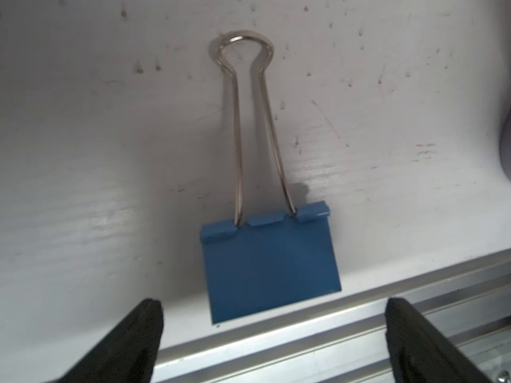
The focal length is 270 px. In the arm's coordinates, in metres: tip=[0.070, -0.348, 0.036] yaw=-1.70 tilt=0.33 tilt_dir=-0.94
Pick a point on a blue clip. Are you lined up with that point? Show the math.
Blue clip: at (270, 267)
Going straight down, the gripper lands at: (270, 293)
Offset right in the picture ~ 0.001 m
Offset up in the picture ~ 0.008 m
Picture right, in the arm's axes = (cos(yaw), sin(yaw)) = (cos(-1.70), sin(-1.70)) = (-0.129, -0.992)
Picture up, in the arm's axes = (-sin(yaw), cos(yaw)) = (0.992, -0.129)
Move = offset right * picture right + offset up * picture up = 0.001 * (-0.129, -0.992) + 0.008 * (0.992, -0.129) = (0.008, -0.002) m
Goal = tip + move = (0.070, -0.348) + (0.008, -0.002) = (0.078, -0.350) m
Length of the move = sqrt(0.008**2 + (-0.002)**2) = 0.008 m
Lined up (within 0.02 m)? 0.008 < 0.02, so yes
